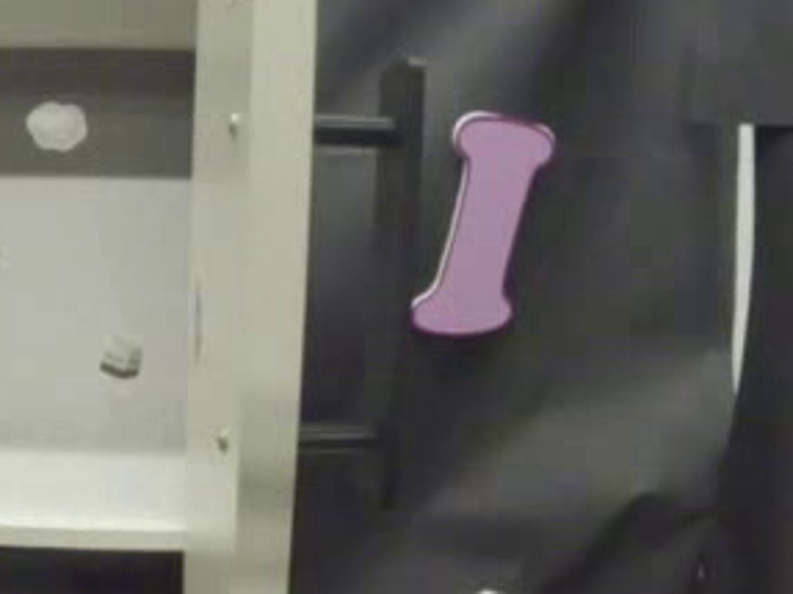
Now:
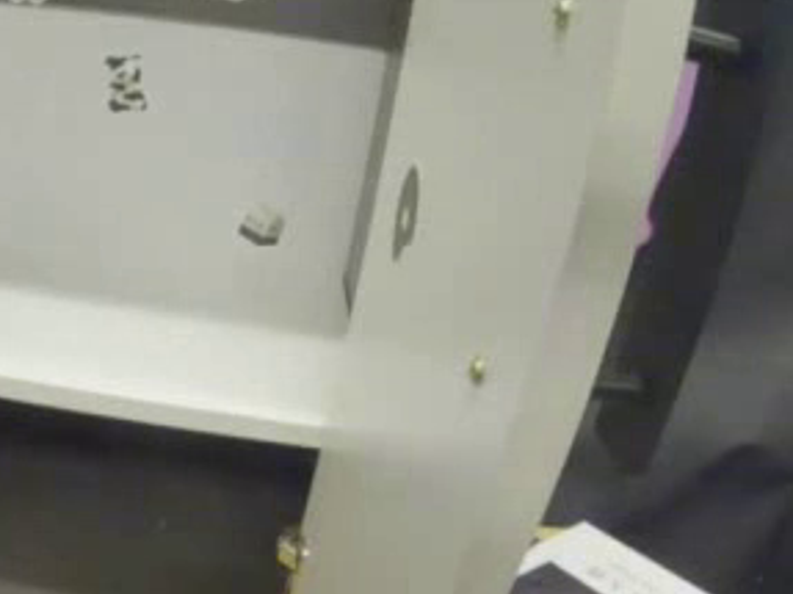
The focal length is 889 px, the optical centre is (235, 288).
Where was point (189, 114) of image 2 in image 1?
[36, 264]
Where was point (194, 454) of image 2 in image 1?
[82, 578]
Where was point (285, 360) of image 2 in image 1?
[150, 478]
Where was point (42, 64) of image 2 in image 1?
out of view
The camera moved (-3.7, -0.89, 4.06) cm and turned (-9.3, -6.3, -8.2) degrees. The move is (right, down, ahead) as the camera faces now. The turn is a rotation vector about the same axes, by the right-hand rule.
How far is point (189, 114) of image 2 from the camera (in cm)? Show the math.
In image 1: (36, 264)
Lens distortion: too large to triangulate
Depth by eye ~ 69.7 cm
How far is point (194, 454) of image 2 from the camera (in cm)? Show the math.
In image 1: (82, 578)
Lens distortion: too large to triangulate
Depth by eye ~ 79.9 cm
